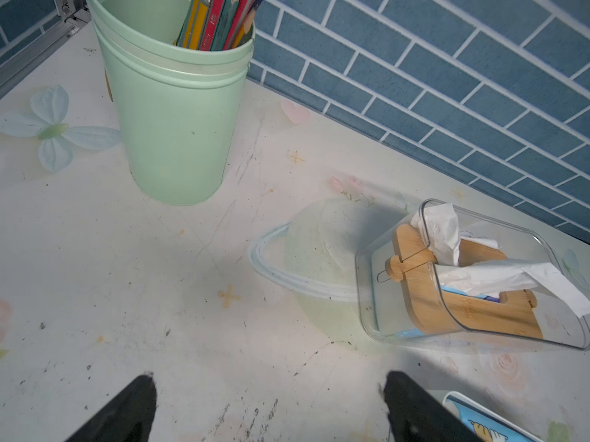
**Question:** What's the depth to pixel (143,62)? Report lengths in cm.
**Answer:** About 15.3 cm

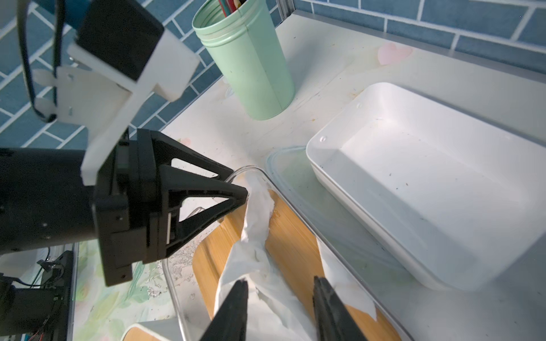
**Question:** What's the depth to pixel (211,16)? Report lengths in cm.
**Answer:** About 29.8 cm

